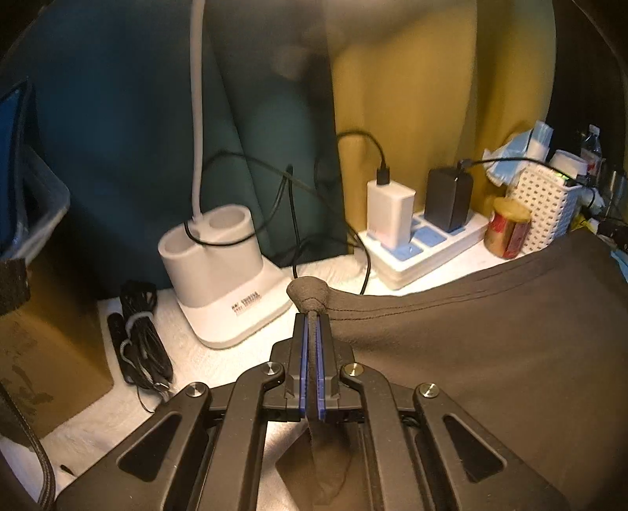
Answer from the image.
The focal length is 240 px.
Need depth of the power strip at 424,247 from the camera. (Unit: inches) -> It's about 8.9 inches away.
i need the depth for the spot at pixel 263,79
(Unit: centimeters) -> Somewhere near 14.5 centimeters.
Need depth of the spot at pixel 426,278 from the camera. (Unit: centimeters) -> I'd say 22.7 centimeters.
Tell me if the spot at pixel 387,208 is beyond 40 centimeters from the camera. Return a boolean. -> false
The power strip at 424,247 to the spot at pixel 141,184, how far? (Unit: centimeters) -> It's about 27.0 centimeters.
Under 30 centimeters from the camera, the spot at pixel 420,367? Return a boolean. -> true
